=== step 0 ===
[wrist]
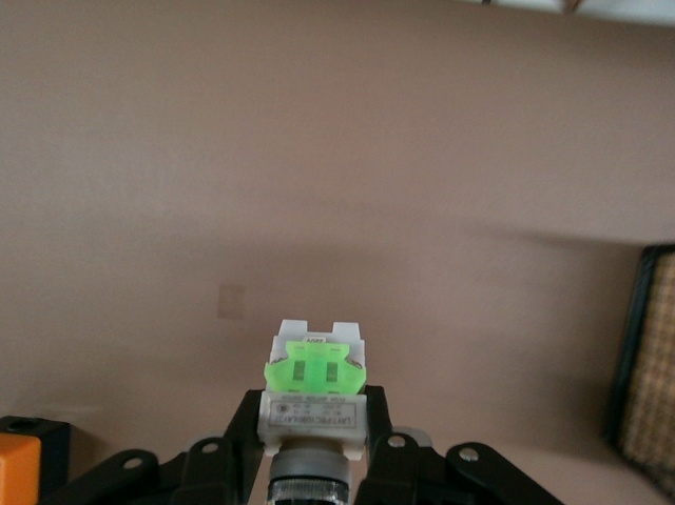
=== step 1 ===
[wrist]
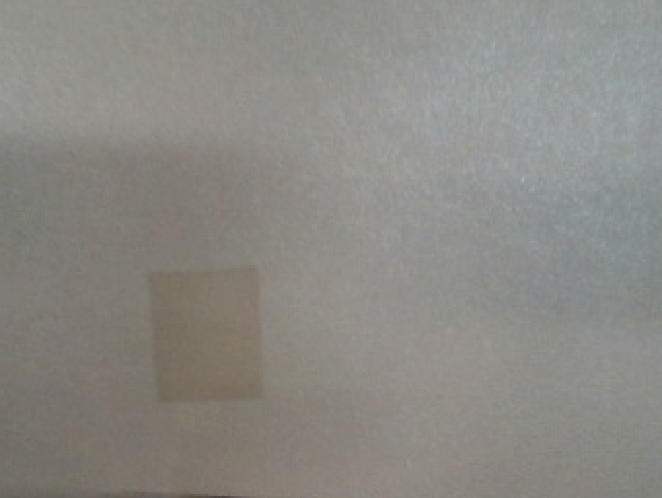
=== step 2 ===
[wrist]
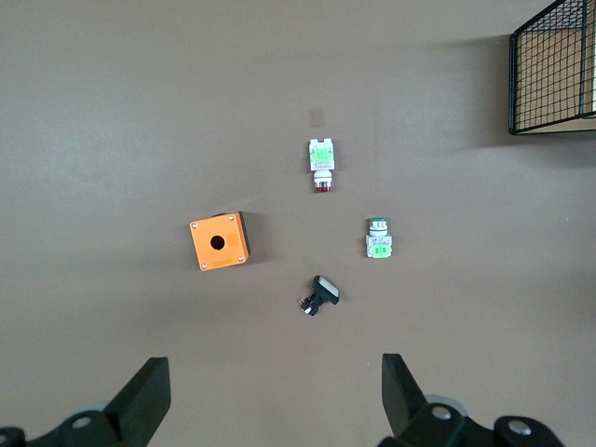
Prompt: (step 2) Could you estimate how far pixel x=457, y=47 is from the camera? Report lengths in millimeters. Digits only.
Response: 569

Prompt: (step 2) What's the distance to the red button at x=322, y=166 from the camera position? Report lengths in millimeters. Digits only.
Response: 568

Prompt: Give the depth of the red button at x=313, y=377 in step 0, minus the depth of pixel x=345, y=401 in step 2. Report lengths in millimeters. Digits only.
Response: -504

